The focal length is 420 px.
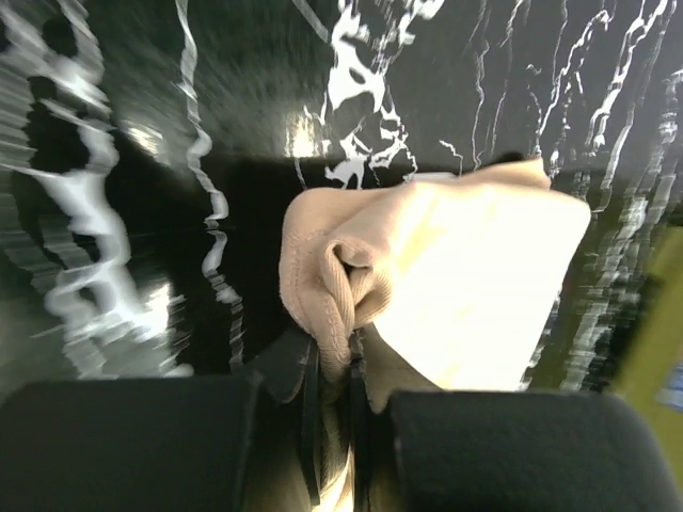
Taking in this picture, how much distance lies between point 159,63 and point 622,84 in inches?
11.89

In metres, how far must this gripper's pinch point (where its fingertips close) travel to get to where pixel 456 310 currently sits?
0.099

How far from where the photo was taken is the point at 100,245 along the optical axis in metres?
0.132

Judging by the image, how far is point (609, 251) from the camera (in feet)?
1.258

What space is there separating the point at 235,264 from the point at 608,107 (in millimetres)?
279

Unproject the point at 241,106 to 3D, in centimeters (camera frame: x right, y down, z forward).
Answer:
(-3.4, -5.2, 14.1)

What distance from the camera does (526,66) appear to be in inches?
8.60

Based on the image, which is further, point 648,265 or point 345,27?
point 648,265

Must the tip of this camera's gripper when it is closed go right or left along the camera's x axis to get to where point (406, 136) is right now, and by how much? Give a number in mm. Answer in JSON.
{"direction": "right", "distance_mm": 30}

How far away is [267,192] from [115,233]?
0.177 ft

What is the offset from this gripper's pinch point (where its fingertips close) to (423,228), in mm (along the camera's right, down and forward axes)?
(36, -33, 28)

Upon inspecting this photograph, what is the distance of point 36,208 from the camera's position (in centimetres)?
11.8

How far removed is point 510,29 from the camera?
201mm

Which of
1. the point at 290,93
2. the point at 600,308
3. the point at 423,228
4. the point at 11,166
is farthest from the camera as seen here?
the point at 600,308

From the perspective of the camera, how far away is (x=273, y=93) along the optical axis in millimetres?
146

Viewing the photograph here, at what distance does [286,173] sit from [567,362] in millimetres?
397

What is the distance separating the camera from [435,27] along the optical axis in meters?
0.175

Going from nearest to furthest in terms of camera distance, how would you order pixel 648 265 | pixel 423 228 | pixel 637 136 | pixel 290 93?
pixel 290 93 → pixel 423 228 → pixel 637 136 → pixel 648 265

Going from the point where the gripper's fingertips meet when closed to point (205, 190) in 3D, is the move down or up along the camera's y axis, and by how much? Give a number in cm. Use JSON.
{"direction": "up", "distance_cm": 4.4}

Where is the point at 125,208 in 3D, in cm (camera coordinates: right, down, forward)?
(-6.9, -1.6, 13.2)

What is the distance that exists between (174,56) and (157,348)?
0.335ft

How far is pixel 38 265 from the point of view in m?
0.124

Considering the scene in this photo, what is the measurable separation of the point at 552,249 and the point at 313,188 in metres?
0.174

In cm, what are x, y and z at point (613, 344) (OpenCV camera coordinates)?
(33.0, 10.3, 50.3)

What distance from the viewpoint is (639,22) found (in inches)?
10.49

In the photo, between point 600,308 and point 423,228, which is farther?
point 600,308
